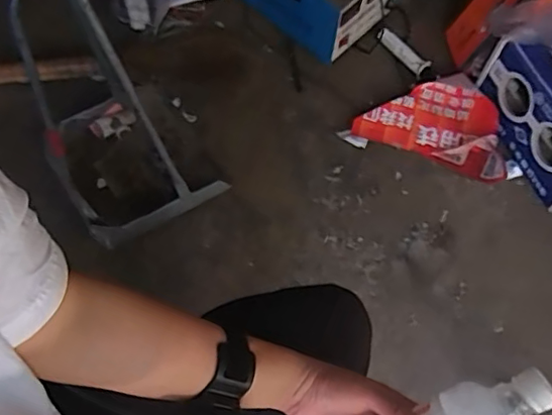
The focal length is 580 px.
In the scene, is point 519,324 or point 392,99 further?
point 392,99

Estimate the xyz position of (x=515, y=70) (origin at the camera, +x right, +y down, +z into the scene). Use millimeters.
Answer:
(473, -268, 1230)

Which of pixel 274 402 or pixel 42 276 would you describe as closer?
pixel 42 276

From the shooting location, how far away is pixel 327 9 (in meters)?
1.254

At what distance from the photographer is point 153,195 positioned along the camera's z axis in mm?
1196

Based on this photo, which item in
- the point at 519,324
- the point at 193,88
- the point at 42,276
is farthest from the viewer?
the point at 193,88

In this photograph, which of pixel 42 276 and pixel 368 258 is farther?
pixel 368 258

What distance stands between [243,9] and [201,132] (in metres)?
0.380

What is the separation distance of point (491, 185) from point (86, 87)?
923 mm

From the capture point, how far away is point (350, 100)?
1353 mm

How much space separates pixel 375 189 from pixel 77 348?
93.5 cm

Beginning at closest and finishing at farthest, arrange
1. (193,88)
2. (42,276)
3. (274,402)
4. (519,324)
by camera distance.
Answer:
(42,276)
(274,402)
(519,324)
(193,88)

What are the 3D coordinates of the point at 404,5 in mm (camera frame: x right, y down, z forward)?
(297, -470, 1453)

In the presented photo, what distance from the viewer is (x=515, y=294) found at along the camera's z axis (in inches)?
46.88

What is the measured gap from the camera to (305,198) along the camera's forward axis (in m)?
1.249

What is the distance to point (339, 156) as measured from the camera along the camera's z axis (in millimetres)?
1295

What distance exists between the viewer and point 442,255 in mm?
1208

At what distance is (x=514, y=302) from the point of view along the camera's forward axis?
118.3cm

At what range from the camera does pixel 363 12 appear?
1.340 metres

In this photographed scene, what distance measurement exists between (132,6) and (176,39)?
12.7cm

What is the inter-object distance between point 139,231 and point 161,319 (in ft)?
2.465

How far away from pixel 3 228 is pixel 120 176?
3.030 feet

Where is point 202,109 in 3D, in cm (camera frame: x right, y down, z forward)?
(-16.7, -21.3, 129.8)
